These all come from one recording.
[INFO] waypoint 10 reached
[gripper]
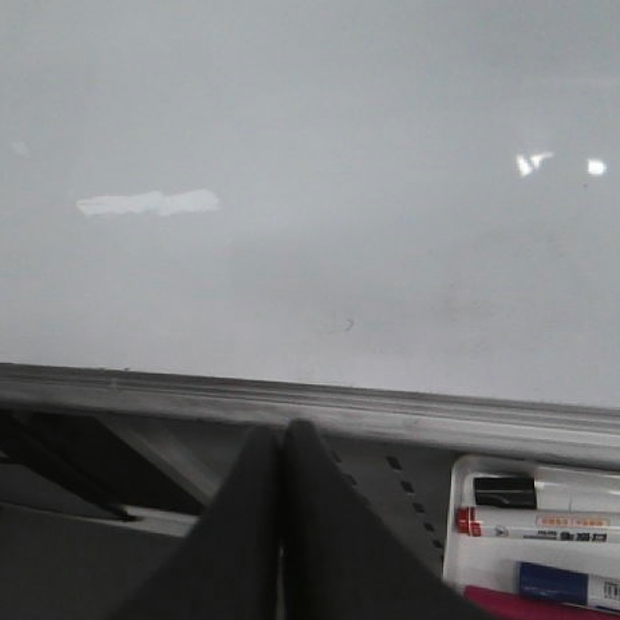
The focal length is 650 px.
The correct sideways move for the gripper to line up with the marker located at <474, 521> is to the right.
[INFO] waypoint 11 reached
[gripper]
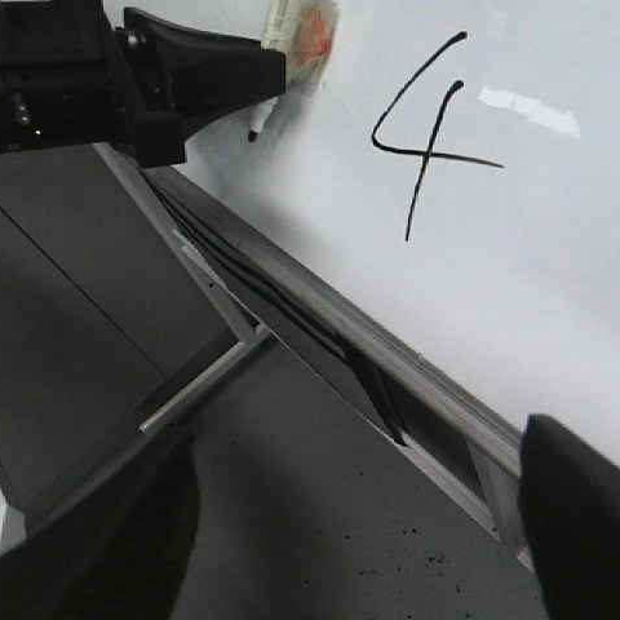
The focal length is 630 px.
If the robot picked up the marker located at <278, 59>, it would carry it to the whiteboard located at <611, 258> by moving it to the right in the frame.
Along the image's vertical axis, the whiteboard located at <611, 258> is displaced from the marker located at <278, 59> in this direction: down.
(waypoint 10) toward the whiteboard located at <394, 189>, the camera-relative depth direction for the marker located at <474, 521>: closer
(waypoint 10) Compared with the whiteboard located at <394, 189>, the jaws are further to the left in the image.
